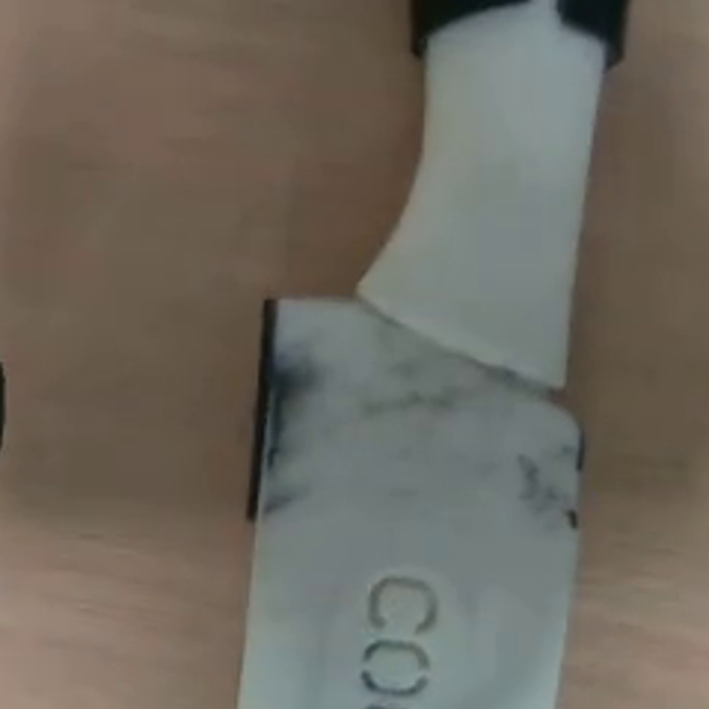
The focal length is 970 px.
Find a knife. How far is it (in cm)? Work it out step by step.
Position in the image: (419, 446)
Opposite edges: (262, 376), (557, 407)
Span in pixels = sqrt((557 - 262)**2 + (407 - 376)**2) = 297 px
Actual span ~ 4.3 cm
Distance = focal length * actual span / span in pixels = 970 * 4.3 / 297 = 14.0 cm
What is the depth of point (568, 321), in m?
0.141
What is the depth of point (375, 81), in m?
0.150
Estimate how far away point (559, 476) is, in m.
0.139
